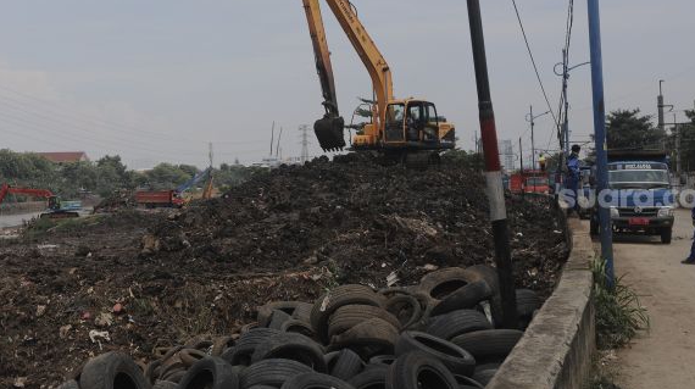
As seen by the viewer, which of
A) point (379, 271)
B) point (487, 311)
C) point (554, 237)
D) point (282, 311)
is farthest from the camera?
point (554, 237)

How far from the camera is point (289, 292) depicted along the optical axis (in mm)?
10710

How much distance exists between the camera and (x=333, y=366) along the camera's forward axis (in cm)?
574

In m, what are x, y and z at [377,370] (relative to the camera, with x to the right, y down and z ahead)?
(0.22, 1.30, 4.94)

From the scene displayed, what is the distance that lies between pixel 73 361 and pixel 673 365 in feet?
23.9

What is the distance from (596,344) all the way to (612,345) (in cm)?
17

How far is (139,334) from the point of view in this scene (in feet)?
31.8

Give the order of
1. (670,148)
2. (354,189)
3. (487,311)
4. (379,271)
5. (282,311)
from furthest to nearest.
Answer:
(670,148)
(354,189)
(379,271)
(282,311)
(487,311)

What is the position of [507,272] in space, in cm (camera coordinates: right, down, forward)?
(143, 70, 597)

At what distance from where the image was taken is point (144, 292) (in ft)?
35.3

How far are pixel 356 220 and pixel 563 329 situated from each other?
31.4 ft

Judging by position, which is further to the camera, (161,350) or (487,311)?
(161,350)

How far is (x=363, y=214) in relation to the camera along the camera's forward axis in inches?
583

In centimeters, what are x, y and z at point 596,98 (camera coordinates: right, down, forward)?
(346, -134, 926)

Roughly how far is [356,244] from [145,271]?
3.81 meters

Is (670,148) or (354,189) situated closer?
(354,189)

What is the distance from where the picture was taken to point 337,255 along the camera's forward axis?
39.8 feet

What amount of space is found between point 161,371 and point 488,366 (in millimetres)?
3629

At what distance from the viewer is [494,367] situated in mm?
5306

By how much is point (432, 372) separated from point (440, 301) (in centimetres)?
276

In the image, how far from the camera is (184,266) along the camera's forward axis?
490 inches

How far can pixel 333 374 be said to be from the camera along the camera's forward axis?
5429mm

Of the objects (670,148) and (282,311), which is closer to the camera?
(282,311)
